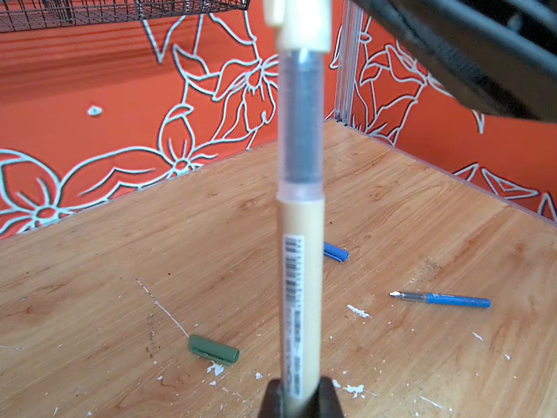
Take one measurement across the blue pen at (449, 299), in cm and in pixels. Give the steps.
Physical size ≈ 12.4 cm
Opposite edges: (390, 294), (491, 303)
Apparent size = √((491 − 390)² + (303 − 294)²) = 101 px
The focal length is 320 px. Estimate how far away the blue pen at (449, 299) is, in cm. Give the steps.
Depth = focal length × physical size ÷ apparent size = 320 × 12.4 ÷ 101 = 39.3 cm
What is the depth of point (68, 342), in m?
0.360
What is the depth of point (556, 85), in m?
0.067
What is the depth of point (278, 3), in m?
0.064
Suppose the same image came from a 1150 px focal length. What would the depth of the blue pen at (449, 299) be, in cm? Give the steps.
Depth = focal length × physical size ÷ apparent size = 1150 × 12.4 ÷ 101 = 141.2 cm
